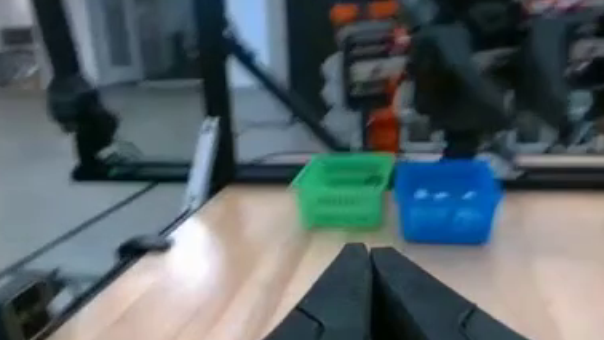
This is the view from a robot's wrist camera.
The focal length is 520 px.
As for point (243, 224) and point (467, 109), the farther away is point (243, 224).
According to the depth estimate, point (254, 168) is 0.820 m from the camera.
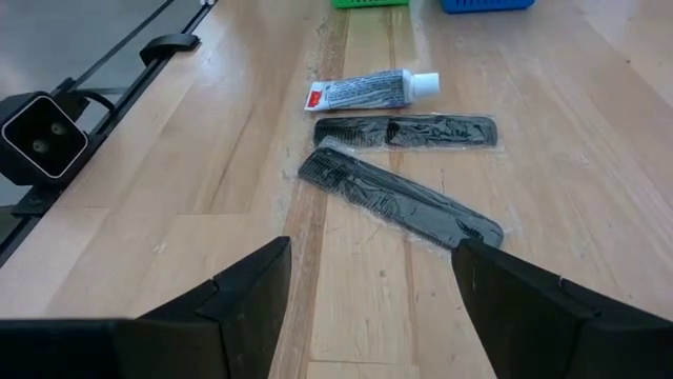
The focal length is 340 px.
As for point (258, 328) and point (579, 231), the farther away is point (579, 231).
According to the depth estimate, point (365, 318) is 0.156 m from the camera.
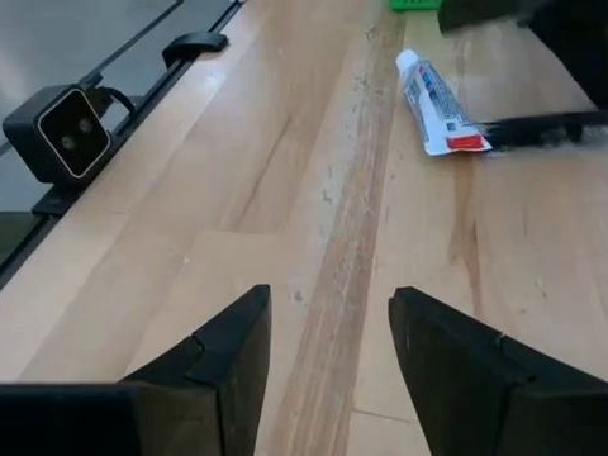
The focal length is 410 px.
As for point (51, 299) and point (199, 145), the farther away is point (199, 145).
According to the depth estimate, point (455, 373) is 0.074 m from the camera.
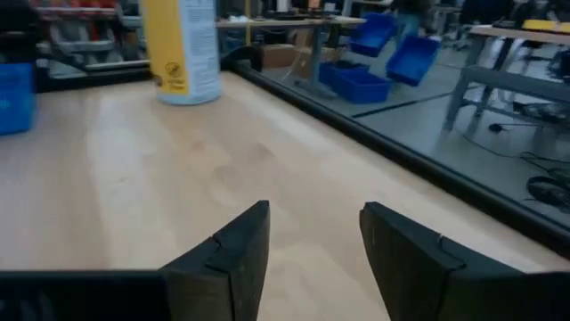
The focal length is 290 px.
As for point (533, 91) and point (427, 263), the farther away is point (533, 91).
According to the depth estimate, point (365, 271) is 0.224 m from the camera.
